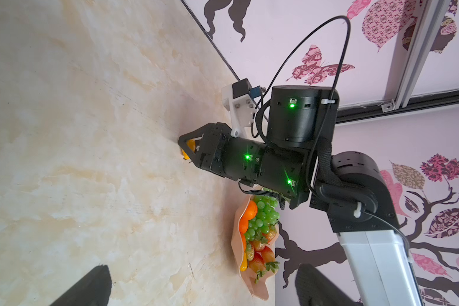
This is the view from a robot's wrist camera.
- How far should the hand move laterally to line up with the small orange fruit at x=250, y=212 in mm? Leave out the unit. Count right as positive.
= 114
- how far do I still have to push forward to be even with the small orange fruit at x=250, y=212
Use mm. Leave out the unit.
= 293
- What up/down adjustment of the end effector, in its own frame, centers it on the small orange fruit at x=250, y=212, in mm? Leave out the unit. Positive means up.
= -203
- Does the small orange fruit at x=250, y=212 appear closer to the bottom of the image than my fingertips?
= no
